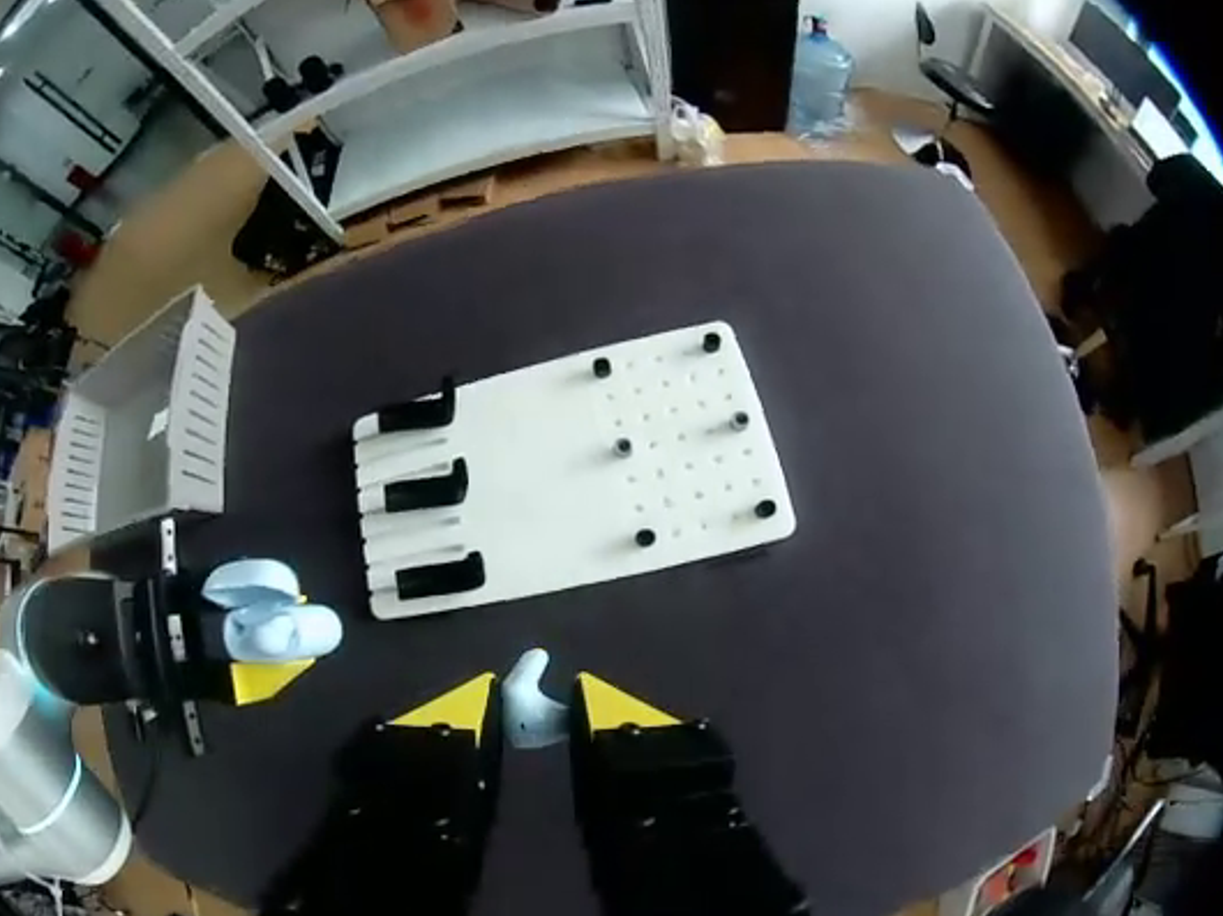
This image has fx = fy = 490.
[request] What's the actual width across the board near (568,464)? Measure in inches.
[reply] Probably around 6.3 inches.
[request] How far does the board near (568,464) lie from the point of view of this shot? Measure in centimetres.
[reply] Roughly 32.3 centimetres from the viewpoint.
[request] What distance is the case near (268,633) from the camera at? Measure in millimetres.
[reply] 159 millimetres.
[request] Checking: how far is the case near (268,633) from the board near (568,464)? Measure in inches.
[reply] My estimate is 8.5 inches.
